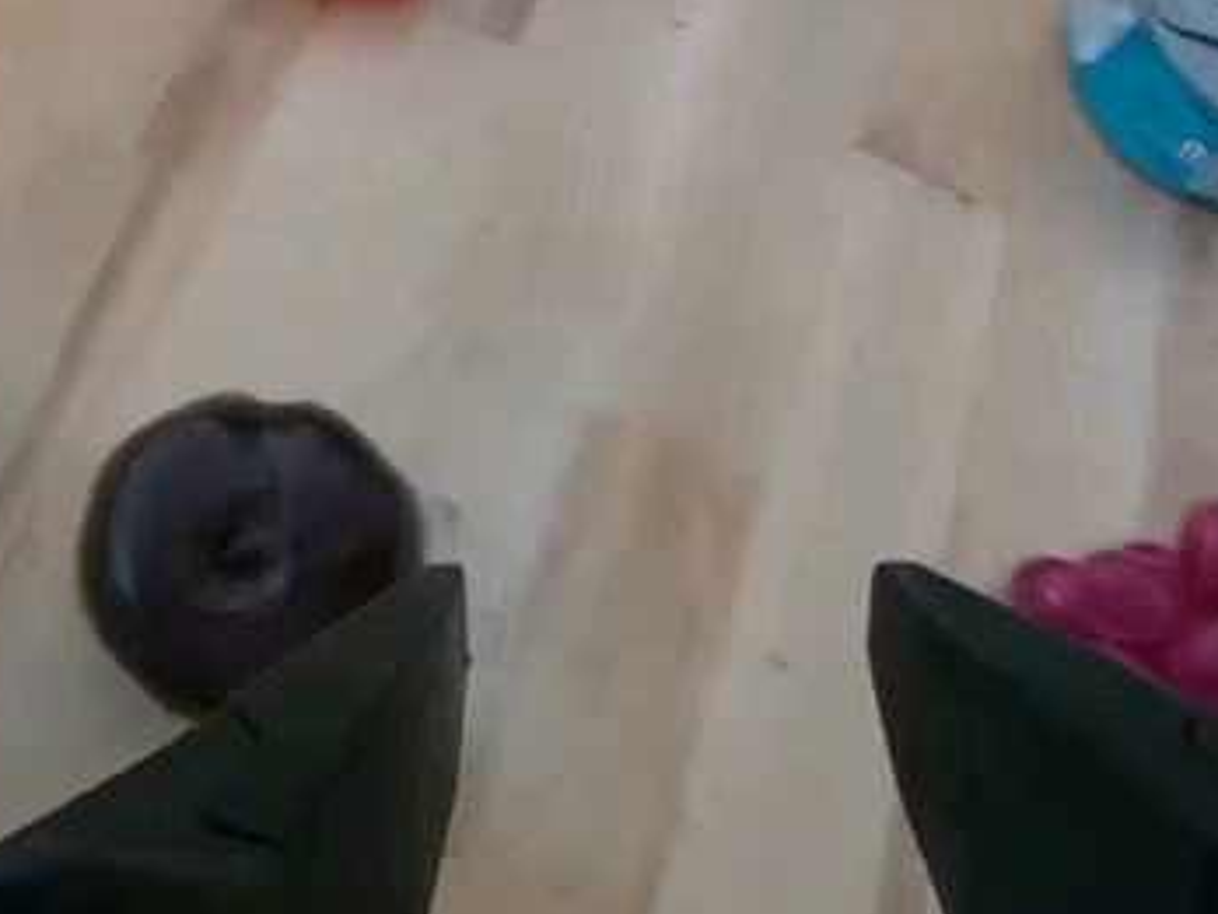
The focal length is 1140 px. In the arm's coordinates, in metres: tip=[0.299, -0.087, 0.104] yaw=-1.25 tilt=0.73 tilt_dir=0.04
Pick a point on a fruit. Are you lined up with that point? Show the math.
Fruit: pixel (243, 544)
Where the gripper would land if lowered straight down: (479, 707)
Offset right in the picture: about -0.044 m
Offset up in the picture: about 0.019 m
Picture right, in the arm's axes = (cos(yaw), sin(yaw)) = (cos(-1.25), sin(-1.25)) = (0.315, -0.949)
Picture up, in the arm's axes = (-sin(yaw), cos(yaw)) = (0.949, 0.315)
Move = offset right * picture right + offset up * picture up = -0.044 * (0.315, -0.949) + 0.019 * (0.949, 0.315) = (0.004, 0.048) m
New position = tip + move = (0.299, -0.087) + (0.004, 0.048) = (0.303, -0.039) m
Length of the move = sqrt(0.004^2 + 0.048^2) = 0.048 m
Lined up (within 0.02 m)? 0.048 >= 0.02, so no
